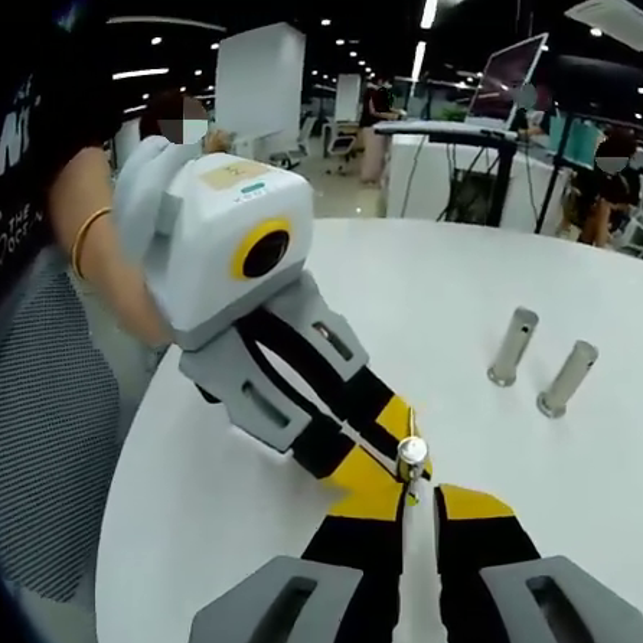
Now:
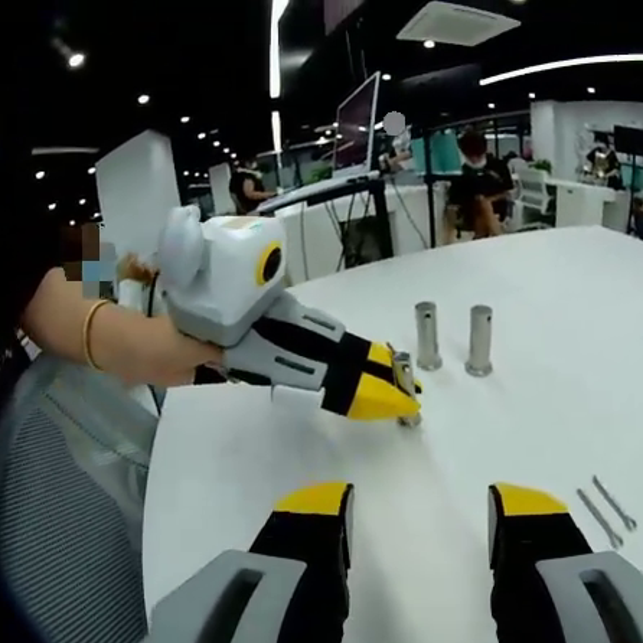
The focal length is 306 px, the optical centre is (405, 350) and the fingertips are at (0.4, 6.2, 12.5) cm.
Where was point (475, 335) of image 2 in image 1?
[566, 371]
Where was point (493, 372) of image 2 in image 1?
[563, 417]
